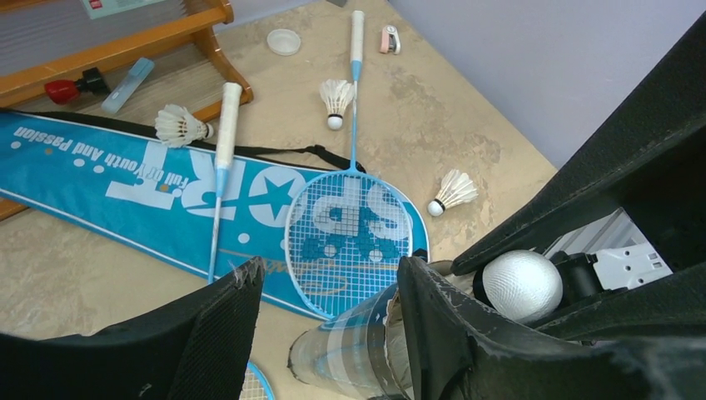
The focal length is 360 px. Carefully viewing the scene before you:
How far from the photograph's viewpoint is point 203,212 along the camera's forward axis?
1.722ft

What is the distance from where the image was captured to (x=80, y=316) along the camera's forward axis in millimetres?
449

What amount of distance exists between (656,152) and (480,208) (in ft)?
1.878

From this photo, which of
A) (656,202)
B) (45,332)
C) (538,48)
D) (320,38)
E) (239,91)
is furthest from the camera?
(320,38)

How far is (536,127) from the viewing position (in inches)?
30.07

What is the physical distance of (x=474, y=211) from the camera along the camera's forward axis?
647 mm

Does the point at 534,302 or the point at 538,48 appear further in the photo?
the point at 538,48

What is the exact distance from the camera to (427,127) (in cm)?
71.0

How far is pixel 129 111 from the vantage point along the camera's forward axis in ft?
1.885

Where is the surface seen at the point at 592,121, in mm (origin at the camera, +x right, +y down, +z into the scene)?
(440, -154, 667)

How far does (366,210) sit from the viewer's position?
1.927ft

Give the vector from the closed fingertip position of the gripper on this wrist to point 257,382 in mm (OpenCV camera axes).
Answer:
(-121, 203, 306)

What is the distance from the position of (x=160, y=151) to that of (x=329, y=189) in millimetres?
261

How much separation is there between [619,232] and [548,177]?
170 millimetres

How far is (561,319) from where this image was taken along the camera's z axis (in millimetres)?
112

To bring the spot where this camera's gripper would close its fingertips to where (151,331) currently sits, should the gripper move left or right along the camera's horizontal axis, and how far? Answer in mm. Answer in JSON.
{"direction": "left", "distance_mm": 35}

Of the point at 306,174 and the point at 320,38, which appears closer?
the point at 306,174

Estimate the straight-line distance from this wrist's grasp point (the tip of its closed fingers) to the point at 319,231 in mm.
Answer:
409

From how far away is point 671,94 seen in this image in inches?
3.75

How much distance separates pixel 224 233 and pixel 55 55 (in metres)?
0.323

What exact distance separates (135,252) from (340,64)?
1.662 feet

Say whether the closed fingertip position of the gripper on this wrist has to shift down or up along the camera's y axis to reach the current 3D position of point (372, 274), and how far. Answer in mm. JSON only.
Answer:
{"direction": "down", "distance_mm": 82}

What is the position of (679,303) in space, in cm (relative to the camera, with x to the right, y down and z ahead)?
(8.4, 2.6, 9.3)

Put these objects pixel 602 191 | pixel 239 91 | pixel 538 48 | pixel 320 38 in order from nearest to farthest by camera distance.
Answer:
pixel 602 191 → pixel 239 91 → pixel 538 48 → pixel 320 38

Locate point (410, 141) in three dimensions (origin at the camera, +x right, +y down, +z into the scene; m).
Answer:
(0.101, -0.119, 0.686)

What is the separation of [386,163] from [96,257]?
0.466 m

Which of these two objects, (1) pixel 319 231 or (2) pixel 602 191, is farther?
(1) pixel 319 231
